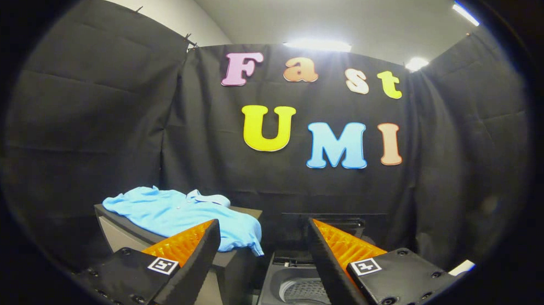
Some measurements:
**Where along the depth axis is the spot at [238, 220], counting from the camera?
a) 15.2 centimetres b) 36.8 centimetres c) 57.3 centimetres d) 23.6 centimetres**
b

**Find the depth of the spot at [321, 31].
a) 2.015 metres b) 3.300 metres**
a

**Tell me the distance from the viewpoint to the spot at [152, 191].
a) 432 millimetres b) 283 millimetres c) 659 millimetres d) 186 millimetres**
a

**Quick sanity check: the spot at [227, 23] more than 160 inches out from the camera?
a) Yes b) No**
b

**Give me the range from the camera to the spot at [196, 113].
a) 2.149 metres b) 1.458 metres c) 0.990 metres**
c

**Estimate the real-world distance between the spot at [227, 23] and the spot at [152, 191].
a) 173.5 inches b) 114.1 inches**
b

